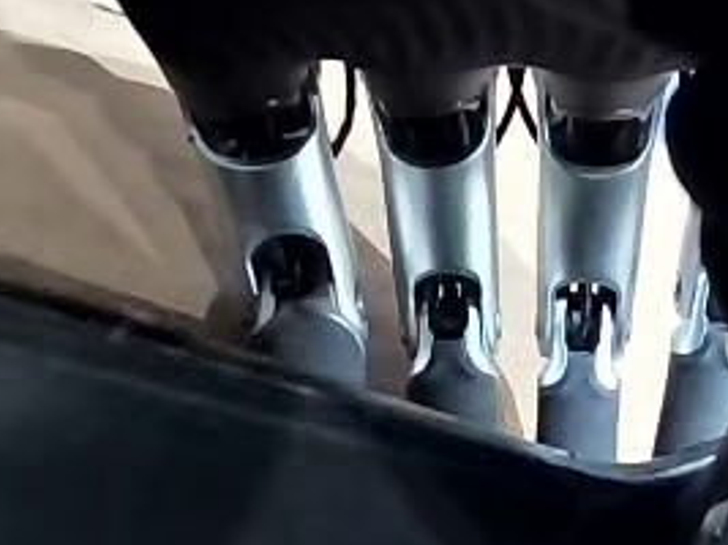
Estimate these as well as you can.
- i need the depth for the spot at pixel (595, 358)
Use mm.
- Looking through the camera, the spot at pixel (595, 358) is about 147 millimeters away.
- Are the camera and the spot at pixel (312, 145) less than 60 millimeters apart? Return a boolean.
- False
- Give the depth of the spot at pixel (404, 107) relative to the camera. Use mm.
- Looking through the camera, the spot at pixel (404, 107) is about 128 millimeters away.
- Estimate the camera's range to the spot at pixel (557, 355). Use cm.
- The distance from the camera to the spot at pixel (557, 355) is 14.8 centimeters.
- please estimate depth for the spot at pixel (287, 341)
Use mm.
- From the lens, the spot at pixel (287, 341) is about 136 millimeters away.
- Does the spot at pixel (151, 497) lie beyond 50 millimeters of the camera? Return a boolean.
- True
